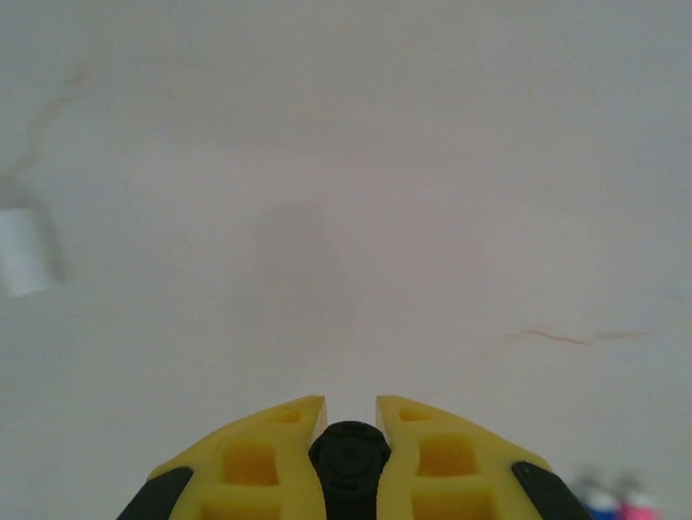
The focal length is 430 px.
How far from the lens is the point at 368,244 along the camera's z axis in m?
0.183

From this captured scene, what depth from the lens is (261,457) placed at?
2.81 inches

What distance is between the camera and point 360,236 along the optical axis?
0.182 metres

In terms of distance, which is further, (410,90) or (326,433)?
(410,90)

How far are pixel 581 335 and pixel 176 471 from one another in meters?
0.194

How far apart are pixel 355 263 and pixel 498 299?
0.067 meters

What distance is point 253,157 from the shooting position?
174 millimetres

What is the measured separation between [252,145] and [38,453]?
0.152 metres

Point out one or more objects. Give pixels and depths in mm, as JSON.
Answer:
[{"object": "small round black cap", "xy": [349, 456], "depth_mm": 79}]

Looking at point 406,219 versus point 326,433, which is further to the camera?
point 406,219

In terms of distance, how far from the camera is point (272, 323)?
7.09 inches

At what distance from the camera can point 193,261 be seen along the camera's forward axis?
0.174m

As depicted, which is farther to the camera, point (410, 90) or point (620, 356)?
point (620, 356)

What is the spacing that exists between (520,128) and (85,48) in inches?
7.15

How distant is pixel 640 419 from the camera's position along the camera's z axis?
8.18 inches

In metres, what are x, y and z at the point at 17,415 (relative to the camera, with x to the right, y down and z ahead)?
(-0.131, 0.062, 0.169)

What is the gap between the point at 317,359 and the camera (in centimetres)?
18.4

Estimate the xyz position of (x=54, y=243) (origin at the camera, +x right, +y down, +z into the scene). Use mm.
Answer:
(-114, -7, 166)
